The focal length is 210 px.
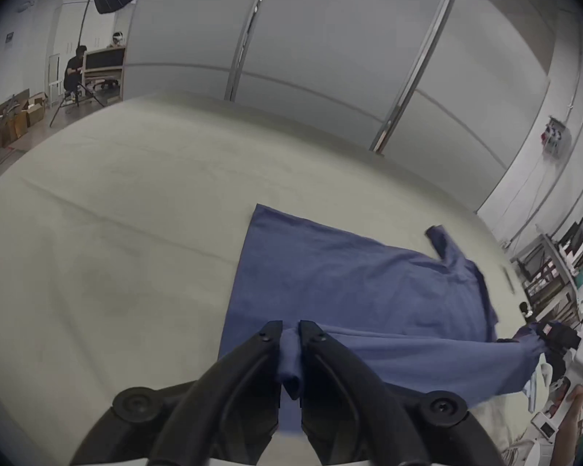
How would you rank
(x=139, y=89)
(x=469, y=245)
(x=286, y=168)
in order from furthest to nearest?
(x=139, y=89) > (x=469, y=245) > (x=286, y=168)

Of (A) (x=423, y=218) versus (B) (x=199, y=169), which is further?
(A) (x=423, y=218)

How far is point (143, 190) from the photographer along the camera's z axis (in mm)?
272

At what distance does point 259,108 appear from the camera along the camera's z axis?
3.730 feet

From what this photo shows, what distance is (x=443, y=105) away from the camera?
930mm

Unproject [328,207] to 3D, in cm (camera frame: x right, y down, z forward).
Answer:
(7.2, -4.9, 39.4)

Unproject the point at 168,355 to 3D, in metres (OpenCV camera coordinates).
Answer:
(-0.116, 0.115, 0.150)

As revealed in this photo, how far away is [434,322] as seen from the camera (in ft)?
0.862

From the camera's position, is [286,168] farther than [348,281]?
Yes

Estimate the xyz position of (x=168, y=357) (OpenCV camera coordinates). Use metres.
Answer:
(-0.115, 0.117, 0.149)

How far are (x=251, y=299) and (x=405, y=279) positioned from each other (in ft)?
0.771

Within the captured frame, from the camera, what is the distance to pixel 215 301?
206mm

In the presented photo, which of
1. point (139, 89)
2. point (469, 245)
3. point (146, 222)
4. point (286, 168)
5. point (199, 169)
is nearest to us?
point (146, 222)

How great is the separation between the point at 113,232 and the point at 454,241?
2.644 feet

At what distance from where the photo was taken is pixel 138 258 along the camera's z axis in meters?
0.202

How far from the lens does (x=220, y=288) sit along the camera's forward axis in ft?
0.712

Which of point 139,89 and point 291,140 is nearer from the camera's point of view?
point 291,140

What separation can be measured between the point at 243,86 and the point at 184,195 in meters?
1.132

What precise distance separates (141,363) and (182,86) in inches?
59.67

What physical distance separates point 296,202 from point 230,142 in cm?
24.8

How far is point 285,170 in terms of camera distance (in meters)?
0.440

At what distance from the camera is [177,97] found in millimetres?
665

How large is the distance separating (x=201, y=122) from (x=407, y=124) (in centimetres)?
121.0
